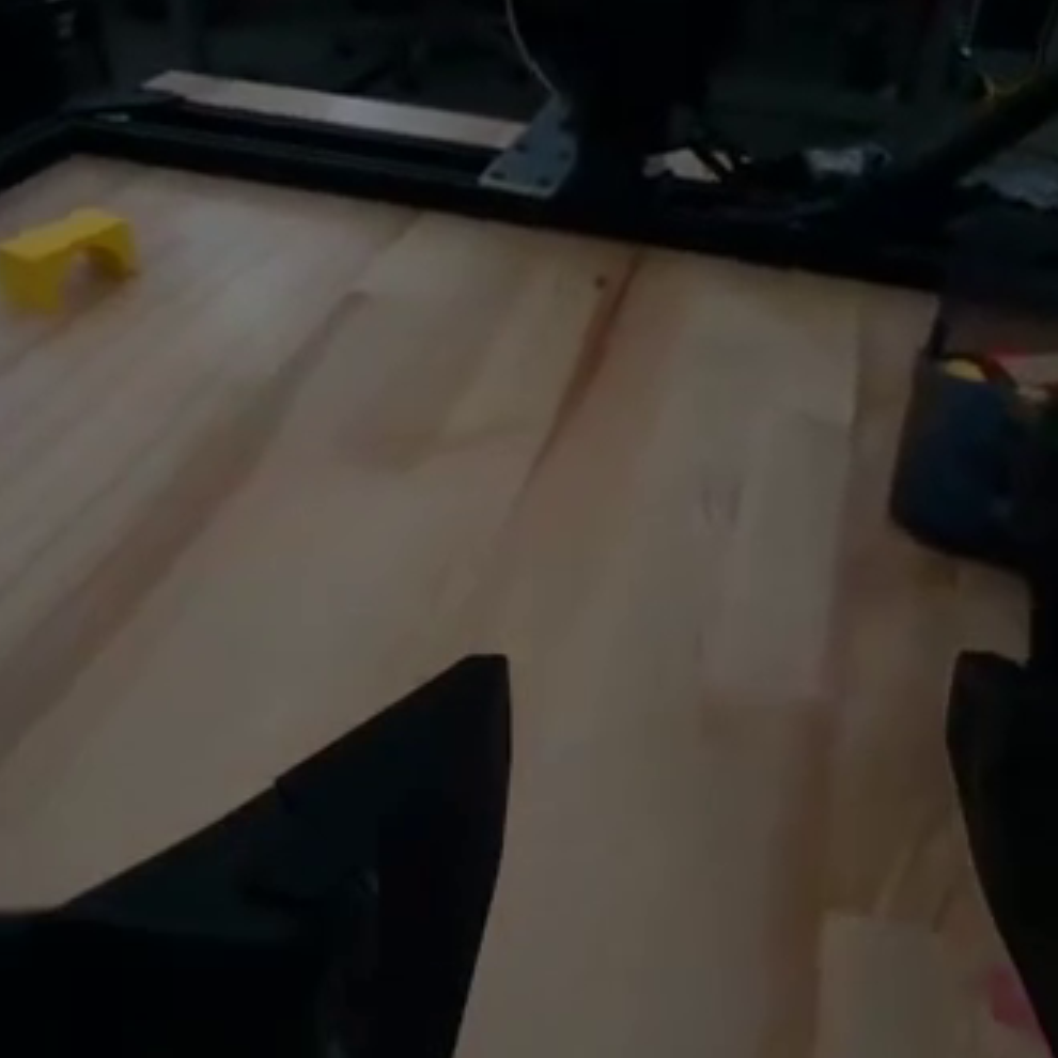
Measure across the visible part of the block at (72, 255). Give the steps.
Real size ≈ 7.2 cm
Opposite edges: (1, 290), (128, 229)
Size in the image = √((128 − 1)² + (290 − 229)²) = 141 px
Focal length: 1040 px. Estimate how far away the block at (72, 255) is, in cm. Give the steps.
Distance from the camera = focal length × real size / size in the image = 1040 × 7.2 / 141 = 53.1 cm
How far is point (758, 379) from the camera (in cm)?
54.3
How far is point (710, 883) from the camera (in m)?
0.31
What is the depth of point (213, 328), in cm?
53.5
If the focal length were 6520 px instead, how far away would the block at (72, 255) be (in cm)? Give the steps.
Distance from the camera = focal length × real size / size in the image = 6520 × 7.2 / 141 = 332.9 cm
